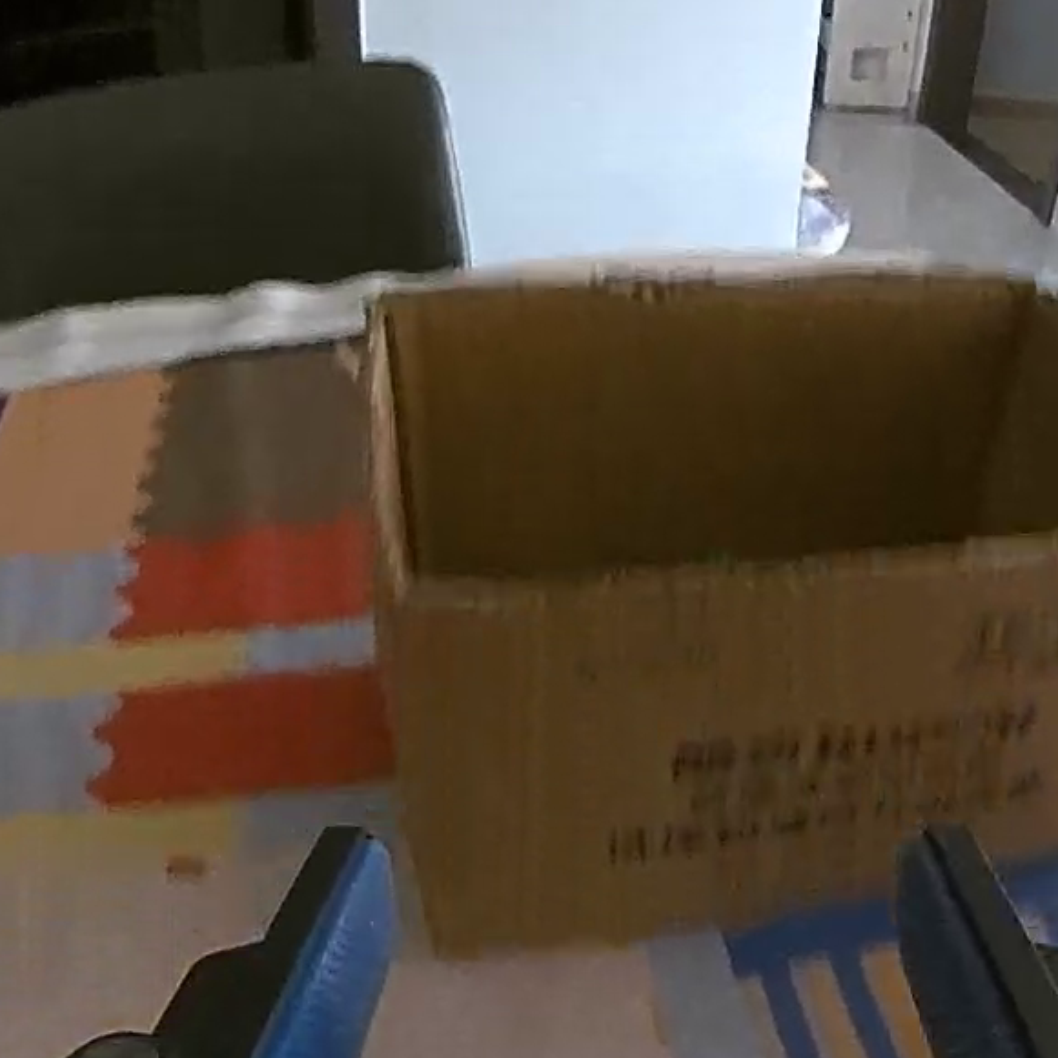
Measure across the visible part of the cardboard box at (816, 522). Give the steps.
Physical size ≈ 19.8 cm
Edge pixels: (800, 275), (842, 895)
Apparent size = √((842 - 800)² + (895 - 275)²) = 621 px
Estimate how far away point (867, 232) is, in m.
2.656
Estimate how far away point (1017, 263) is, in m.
2.572
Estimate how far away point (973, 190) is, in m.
2.965
